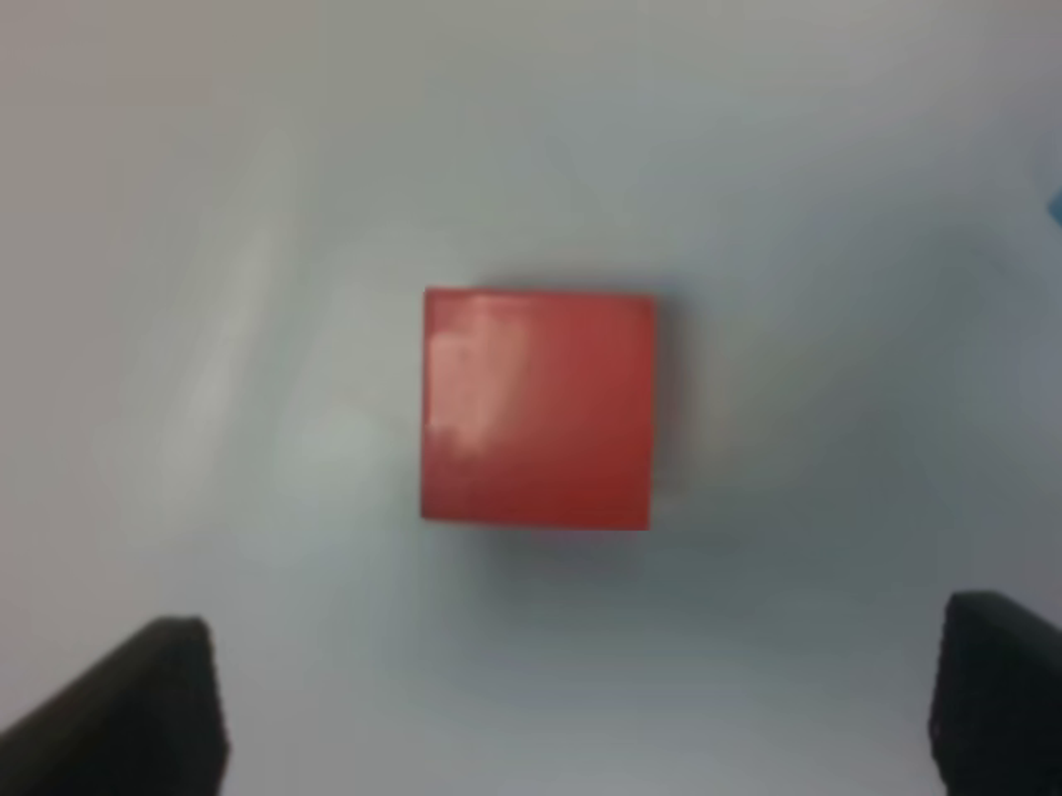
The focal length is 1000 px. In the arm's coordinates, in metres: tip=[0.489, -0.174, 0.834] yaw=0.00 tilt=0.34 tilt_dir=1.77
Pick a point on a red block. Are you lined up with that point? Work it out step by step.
Red block: pixel (538, 410)
Where the gripper would land: (579, 524)
Gap right in the picture ≈ -0.006 m
Gap up in the picture ≈ 0.027 m
Picture right, in the arm's axes = (cos(yaw), sin(yaw)) = (cos(0.00), sin(0.00)) = (1.000, 0.000)
Picture up, in the arm's axes = (-sin(yaw), cos(yaw)) = (0.000, 1.000)
Move = gap right · picture right + gap up · picture up = -0.006 · (1.000, 0.000) + 0.027 · (0.000, 1.000) = (-0.006, 0.027) m
Goal = tip + move = (0.489, -0.174) + (-0.006, 0.027) = (0.483, -0.147) m
Length of the move = √((-0.006)² + 0.027²) = 0.028 m
Lined up (within 0.02 m)? 0.028 ≥ 0.02, so no
